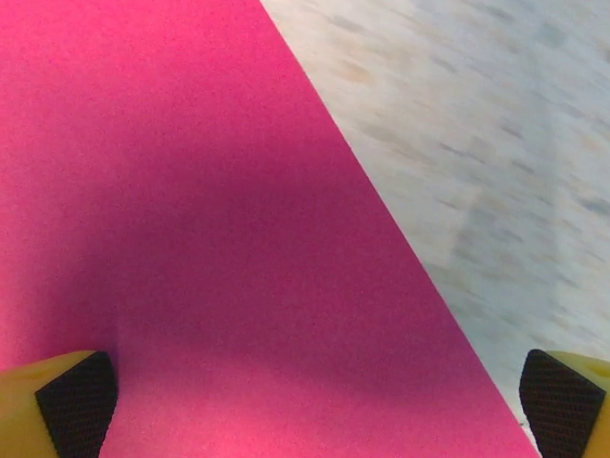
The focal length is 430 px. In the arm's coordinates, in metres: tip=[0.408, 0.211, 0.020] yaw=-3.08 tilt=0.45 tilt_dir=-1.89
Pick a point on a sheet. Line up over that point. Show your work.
Sheet: pixel (181, 190)
Where the gripper would land: (311, 357)
Error right in the picture ~ -0.030 m
Error up in the picture ~ 0.040 m
Picture right, in the arm's axes = (cos(yaw), sin(yaw)) = (cos(-3.08), sin(-3.08)) = (-0.998, -0.062)
Picture up, in the arm's axes = (-sin(yaw), cos(yaw)) = (0.062, -0.998)
Move = error right * picture right + error up * picture up = -0.030 * (-0.998, -0.062) + 0.040 * (0.062, -0.998) = (0.032, -0.038) m
Goal = tip + move = (0.408, 0.211) + (0.032, -0.038) = (0.440, 0.173) m
Length of the move = sqrt(0.032**2 + (-0.038)**2) = 0.050 m
Already lined up (within 0.02 m)? 0.050 >= 0.02, so no
